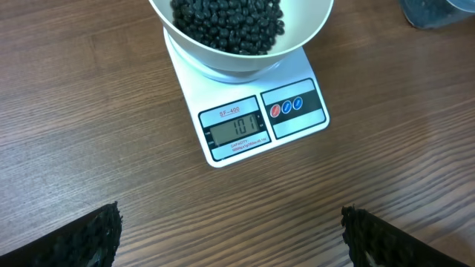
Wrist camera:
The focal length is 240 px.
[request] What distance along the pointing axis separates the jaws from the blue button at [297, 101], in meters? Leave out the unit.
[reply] 0.20
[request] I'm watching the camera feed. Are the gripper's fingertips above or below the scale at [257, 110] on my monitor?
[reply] below
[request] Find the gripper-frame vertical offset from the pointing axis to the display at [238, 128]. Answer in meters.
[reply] down 0.04
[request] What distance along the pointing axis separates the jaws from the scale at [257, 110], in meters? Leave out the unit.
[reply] 0.18
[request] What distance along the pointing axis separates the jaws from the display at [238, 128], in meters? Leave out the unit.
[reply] 0.17
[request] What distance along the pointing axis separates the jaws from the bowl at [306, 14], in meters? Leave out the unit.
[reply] 0.20
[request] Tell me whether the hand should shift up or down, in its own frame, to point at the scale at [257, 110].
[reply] down
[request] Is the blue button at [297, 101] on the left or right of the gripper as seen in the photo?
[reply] right
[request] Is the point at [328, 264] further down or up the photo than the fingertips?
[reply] down
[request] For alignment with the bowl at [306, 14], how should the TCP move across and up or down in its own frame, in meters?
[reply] right 0.07, up 0.07
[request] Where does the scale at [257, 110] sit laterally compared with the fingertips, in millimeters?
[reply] right 22
